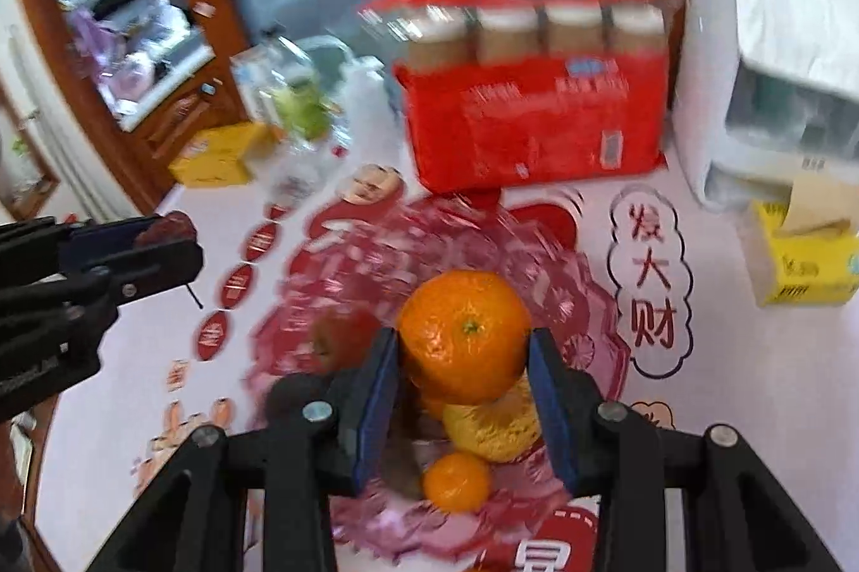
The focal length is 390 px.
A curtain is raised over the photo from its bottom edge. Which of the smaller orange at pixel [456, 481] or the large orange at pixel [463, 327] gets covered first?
the smaller orange
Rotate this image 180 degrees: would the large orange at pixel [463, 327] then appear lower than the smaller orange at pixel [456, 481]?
yes
